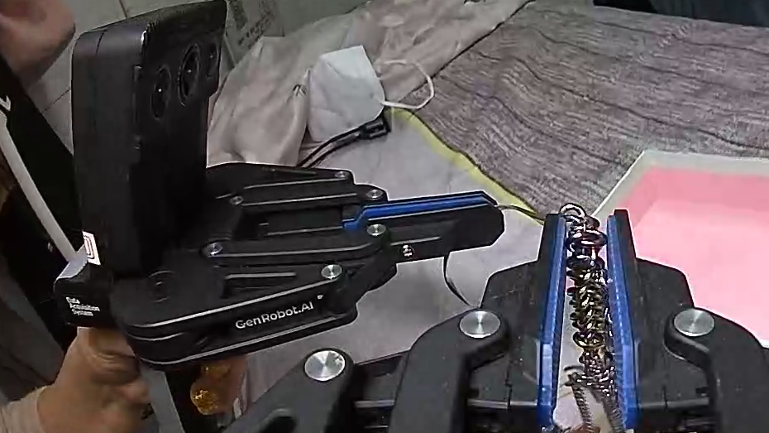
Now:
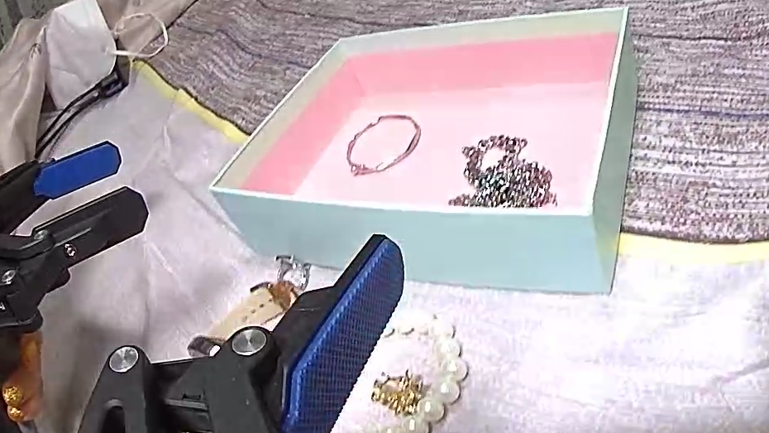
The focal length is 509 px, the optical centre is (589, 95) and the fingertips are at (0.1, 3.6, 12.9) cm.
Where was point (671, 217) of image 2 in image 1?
out of view
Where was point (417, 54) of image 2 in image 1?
[717, 177]
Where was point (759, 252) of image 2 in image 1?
out of view
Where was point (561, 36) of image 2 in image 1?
out of view
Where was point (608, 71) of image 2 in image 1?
out of view
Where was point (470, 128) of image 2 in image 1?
[763, 250]
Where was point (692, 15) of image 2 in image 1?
out of view
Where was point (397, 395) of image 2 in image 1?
out of view
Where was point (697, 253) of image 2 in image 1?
out of view
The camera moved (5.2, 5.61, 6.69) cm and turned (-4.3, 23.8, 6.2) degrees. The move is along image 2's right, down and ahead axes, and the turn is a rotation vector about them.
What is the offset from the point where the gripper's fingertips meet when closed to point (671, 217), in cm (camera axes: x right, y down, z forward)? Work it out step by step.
Same point in image 1: out of view, so can't triangulate
Estimated depth ≈ 21.3 cm
Right of the camera = (x − centre x) × depth / focal length = (671 − 589) × 21.3 / 509 = 3.4 cm
Down from the camera = (y − centre y) × depth / focal length = (217 − 95) × 21.3 / 509 = 5.1 cm
From the fingertips = (right, down, depth) − fingertips = (3.4, 5.1, 21.3) − (0.1, 3.6, 12.9) = (3.3, 1.5, 8.4) cm
Would the fingertips close on that exact spot? no
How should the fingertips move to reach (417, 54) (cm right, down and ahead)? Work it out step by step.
Same point in image 1: (717, 177)
Lens distortion: too large to triangulate
Estimated depth ≈ 31.2 cm
Right of the camera ≈ -11.0 cm
Down from the camera ≈ -2.6 cm
From the fingertips = (right, down, depth) − fingertips = (-11.0, -2.6, 31.2) − (0.1, 3.6, 12.9) = (-11.1, -6.2, 18.3) cm
Would the fingertips close on that exact spot? no
